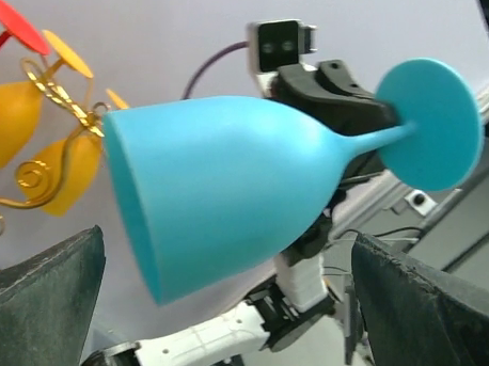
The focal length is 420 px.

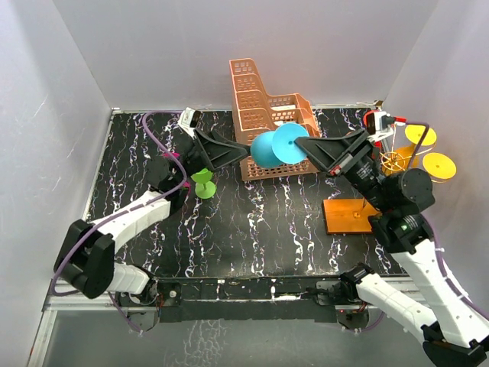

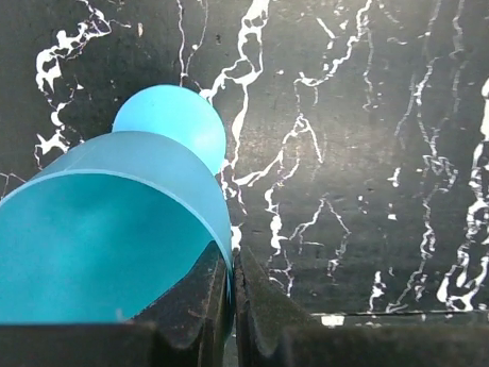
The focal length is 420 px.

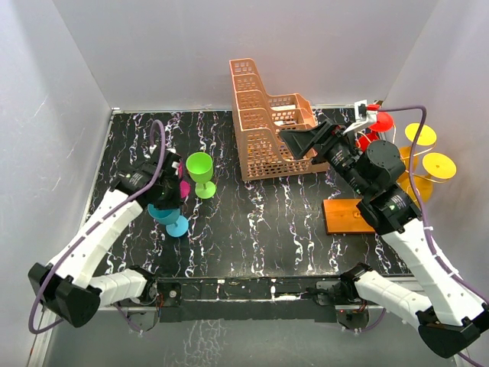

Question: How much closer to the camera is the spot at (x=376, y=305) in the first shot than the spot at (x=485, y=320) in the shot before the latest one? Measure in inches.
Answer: 10.8 inches.

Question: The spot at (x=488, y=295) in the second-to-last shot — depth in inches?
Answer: 15.1 inches.

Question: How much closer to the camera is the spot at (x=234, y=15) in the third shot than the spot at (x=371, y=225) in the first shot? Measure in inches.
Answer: 23.0 inches.

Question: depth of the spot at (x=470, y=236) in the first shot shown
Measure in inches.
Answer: 113.2 inches.

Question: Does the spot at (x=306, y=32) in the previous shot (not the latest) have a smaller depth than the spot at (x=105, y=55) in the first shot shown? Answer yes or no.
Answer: Yes.

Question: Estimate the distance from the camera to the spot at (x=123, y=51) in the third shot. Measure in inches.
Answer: 10.9 inches.

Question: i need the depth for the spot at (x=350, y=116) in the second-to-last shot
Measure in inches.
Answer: 12.2 inches.

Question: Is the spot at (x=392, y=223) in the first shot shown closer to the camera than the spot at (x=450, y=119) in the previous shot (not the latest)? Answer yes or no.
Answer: No.

